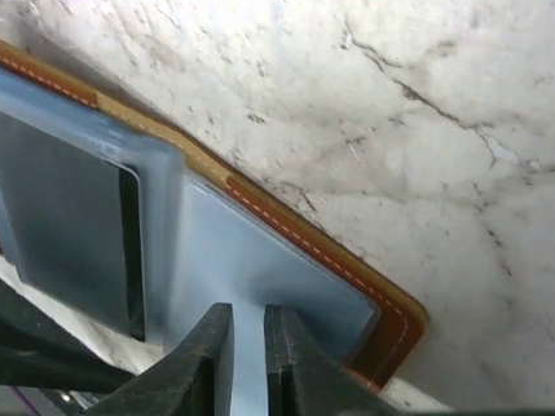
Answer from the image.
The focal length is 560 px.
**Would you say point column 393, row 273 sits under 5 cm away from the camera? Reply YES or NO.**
NO

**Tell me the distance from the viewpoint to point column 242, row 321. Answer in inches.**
around 6.3 in

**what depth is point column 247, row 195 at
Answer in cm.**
around 13.5 cm

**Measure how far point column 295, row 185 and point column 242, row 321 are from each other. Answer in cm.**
around 5.2 cm

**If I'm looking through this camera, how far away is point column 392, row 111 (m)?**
around 0.101 m

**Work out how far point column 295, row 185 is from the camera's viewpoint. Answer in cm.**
around 12.7 cm

